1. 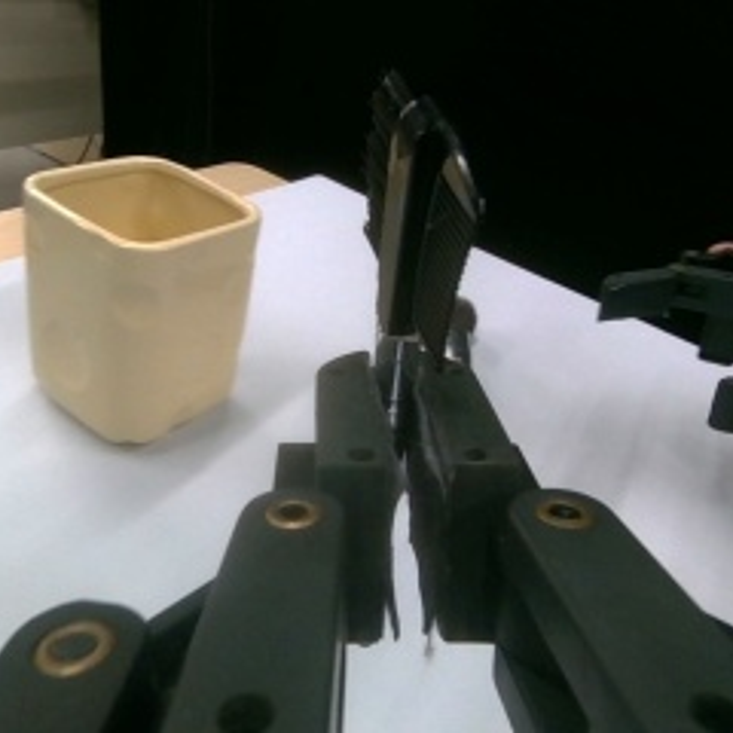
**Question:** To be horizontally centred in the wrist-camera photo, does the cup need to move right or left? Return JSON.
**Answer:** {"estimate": "right"}

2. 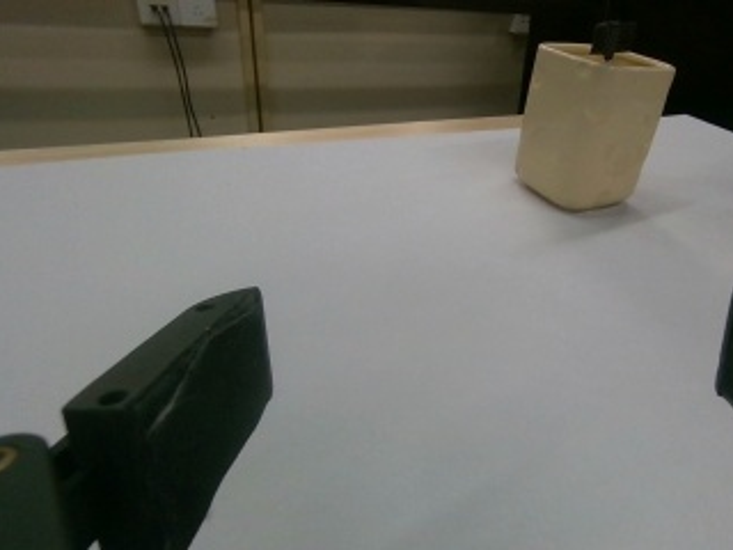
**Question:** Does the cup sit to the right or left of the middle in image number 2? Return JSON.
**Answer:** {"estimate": "right"}

